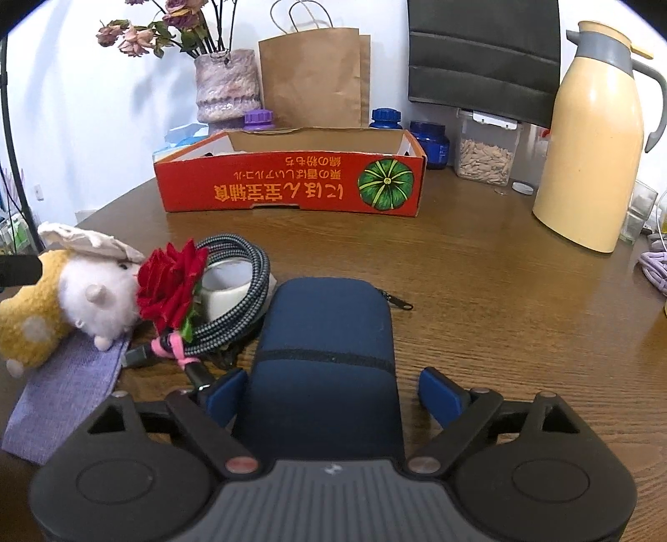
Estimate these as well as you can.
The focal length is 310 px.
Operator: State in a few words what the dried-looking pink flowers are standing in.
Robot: A mottled pinkish vase
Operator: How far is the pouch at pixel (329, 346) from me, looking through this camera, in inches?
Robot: 5.4 in
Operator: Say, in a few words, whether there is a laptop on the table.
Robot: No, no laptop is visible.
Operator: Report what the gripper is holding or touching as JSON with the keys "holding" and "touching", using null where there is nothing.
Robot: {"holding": null, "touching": null}
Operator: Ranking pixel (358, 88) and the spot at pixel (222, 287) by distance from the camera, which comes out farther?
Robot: pixel (358, 88)
